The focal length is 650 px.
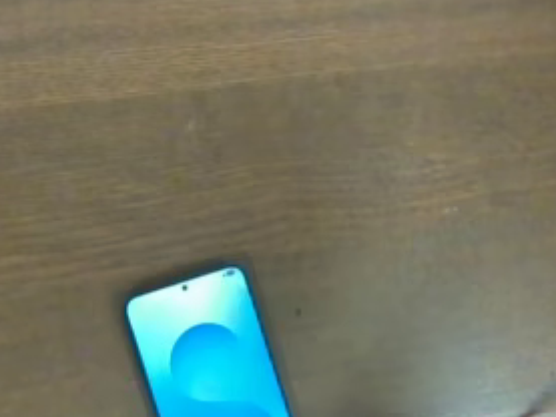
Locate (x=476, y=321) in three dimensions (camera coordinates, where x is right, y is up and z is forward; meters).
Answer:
(0.131, -0.076, 0.442)

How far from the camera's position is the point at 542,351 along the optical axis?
45.5 centimetres

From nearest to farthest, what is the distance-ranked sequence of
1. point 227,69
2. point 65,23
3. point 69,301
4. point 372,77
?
point 69,301 → point 65,23 → point 227,69 → point 372,77

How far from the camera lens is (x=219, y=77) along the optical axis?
41.1 cm

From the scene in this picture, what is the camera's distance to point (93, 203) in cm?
37.2

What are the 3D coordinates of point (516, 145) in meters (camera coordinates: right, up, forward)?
(0.165, 0.043, 0.476)

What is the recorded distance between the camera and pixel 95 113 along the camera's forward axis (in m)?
0.381

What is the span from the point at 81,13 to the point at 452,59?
250 mm

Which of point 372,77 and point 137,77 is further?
point 372,77

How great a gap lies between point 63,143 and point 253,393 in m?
0.183

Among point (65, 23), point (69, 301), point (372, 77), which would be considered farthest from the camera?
point (372, 77)

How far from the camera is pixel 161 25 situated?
40.4cm

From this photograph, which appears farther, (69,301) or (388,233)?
(388,233)

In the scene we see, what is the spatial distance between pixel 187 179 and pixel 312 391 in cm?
15.0

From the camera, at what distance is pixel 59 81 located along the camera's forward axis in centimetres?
37.7

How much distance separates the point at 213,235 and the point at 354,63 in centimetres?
15.1

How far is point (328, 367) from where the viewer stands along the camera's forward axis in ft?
1.318

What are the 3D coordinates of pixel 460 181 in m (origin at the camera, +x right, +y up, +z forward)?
(0.122, 0.017, 0.455)

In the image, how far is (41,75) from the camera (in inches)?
14.74

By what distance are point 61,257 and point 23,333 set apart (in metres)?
0.047

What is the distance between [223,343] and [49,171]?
14.1 cm

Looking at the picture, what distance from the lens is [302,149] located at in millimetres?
421
